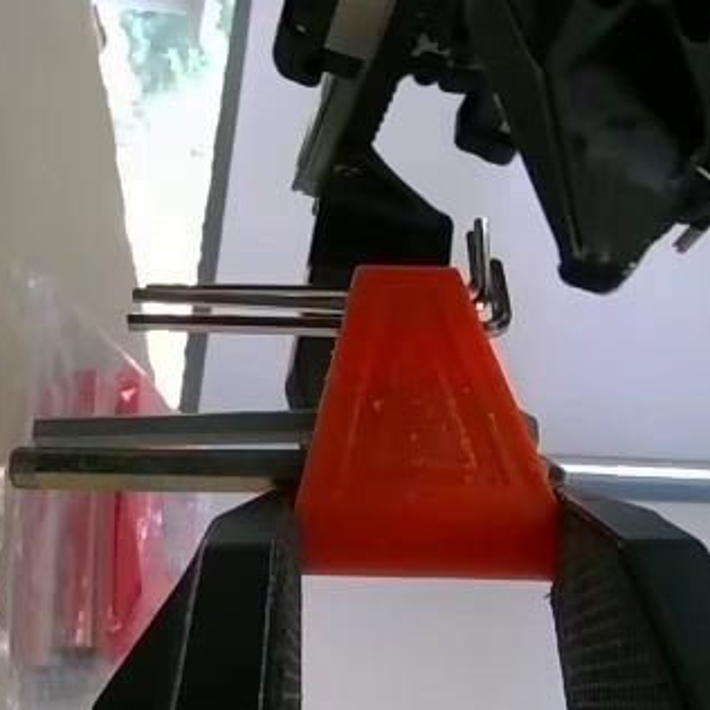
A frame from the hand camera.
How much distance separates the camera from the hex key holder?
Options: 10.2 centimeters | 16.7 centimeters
10.2 centimeters
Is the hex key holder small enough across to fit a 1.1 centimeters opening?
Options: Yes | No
No
